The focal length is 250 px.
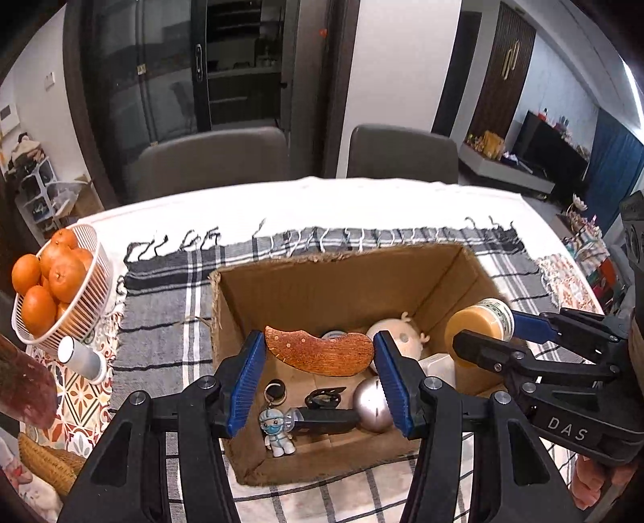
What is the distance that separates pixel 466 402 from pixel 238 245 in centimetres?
38.5

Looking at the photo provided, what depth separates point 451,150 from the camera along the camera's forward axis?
61.4 cm

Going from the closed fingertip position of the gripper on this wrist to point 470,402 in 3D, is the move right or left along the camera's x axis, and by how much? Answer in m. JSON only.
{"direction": "right", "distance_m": 0.053}

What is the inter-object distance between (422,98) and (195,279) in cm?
150.2

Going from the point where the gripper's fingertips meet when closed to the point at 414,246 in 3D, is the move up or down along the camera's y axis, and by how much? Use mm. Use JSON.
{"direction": "up", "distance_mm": 59}

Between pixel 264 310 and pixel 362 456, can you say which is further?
pixel 264 310

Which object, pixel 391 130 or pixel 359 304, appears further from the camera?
pixel 391 130

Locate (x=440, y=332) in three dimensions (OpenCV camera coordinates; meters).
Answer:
(0.148, 0.071, 0.270)

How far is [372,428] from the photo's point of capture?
21.8cm

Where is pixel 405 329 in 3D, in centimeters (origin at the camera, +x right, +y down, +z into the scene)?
(9.9, 6.4, 26.9)

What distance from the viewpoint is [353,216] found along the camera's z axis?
0.462 metres

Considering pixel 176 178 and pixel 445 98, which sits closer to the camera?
pixel 176 178

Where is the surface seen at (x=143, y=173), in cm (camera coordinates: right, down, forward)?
(-40.6, -23.0, 43.2)

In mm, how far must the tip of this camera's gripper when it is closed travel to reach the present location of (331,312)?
129

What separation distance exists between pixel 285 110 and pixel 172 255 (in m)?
1.338

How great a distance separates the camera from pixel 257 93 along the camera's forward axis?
93.07 inches

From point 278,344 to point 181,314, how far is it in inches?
10.07

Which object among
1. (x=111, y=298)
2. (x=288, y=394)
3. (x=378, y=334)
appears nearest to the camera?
(x=378, y=334)

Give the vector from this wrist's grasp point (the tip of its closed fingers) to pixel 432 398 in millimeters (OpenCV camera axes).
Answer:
(37, 6, -64)

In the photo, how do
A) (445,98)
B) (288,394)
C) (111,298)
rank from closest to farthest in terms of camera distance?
1. (288,394)
2. (111,298)
3. (445,98)

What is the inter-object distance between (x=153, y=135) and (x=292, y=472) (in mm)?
1612

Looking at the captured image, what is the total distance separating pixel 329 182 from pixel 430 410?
0.532 meters

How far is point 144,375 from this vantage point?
240 mm

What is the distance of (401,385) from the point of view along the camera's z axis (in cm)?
7.7

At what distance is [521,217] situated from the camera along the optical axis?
0.579 metres

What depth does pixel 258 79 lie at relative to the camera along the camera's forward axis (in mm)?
2229

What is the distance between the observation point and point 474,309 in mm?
128
